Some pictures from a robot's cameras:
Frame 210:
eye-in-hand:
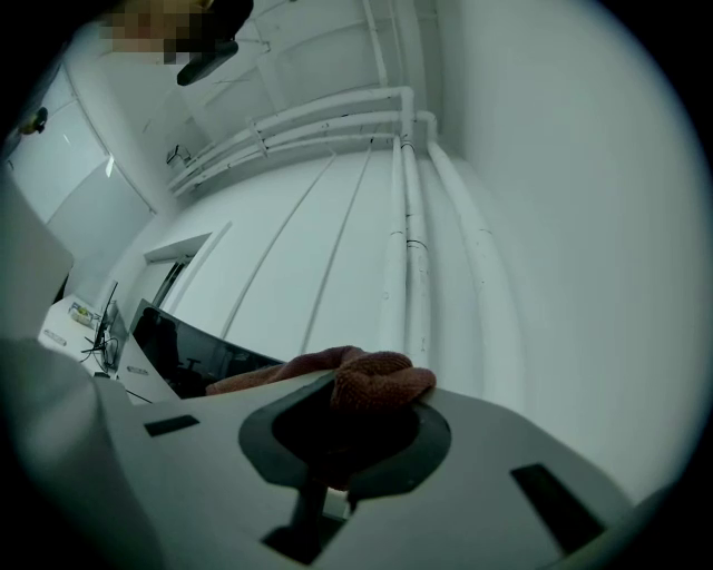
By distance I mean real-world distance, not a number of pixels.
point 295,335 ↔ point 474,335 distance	42.9 cm
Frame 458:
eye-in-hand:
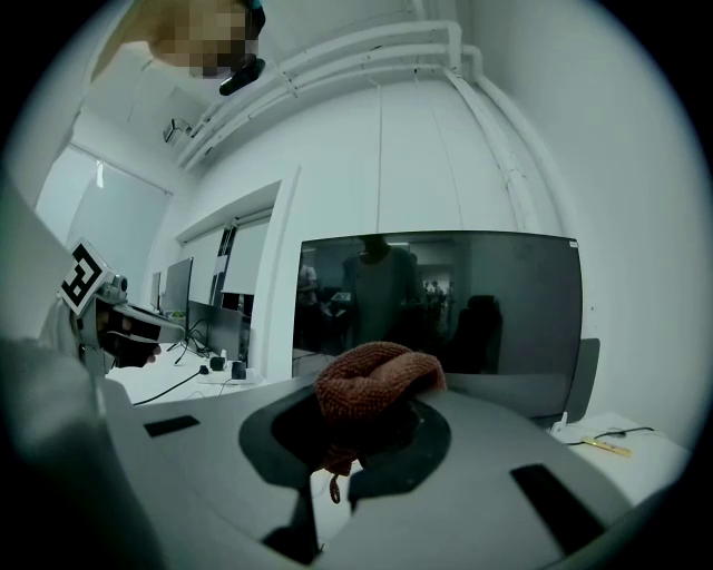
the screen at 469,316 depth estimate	24.8 cm
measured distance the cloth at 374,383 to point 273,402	4.8 cm
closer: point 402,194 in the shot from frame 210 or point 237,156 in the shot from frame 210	point 402,194 in the shot from frame 210
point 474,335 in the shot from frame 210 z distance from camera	31.7 cm
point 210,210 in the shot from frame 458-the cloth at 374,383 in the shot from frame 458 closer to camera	the cloth at 374,383 in the shot from frame 458
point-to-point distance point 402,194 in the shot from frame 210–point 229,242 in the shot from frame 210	86.8 cm
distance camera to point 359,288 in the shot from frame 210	46.1 cm
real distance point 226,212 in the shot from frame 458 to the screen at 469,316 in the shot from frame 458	172.2 cm
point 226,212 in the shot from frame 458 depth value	117.4 cm
